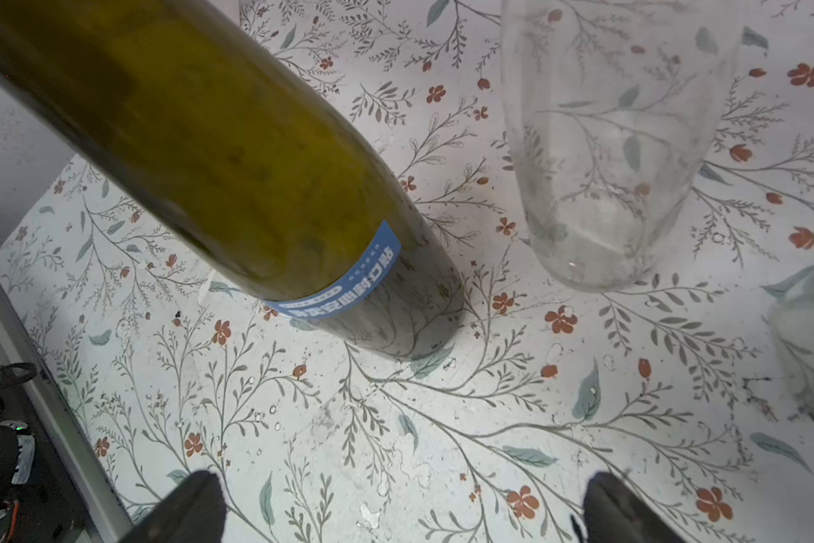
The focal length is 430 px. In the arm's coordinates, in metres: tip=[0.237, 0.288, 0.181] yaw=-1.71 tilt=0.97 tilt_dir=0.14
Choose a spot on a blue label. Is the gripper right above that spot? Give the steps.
Blue label: at (349, 277)
Where the gripper would land: (517, 489)
Gap right in the image ≈ -0.035 m
Gap up in the image ≈ 0.067 m
Image right, in the arm's axes = (cos(yaw), sin(yaw)) = (cos(-1.71), sin(-1.71)) = (-0.139, -0.990)
Image up, in the arm's axes = (-sin(yaw), cos(yaw)) = (0.990, -0.139)
Move = gap right * image right + gap up * image up = -0.035 * (-0.139, -0.990) + 0.067 * (0.990, -0.139) = (0.071, 0.025) m
Target = tip + move = (0.237, 0.288) + (0.071, 0.025) = (0.308, 0.313) m
Length of the move = sqrt(0.071^2 + 0.025^2) = 0.075 m
Lined up (within 0.02 m)? 0.075 >= 0.02, so no
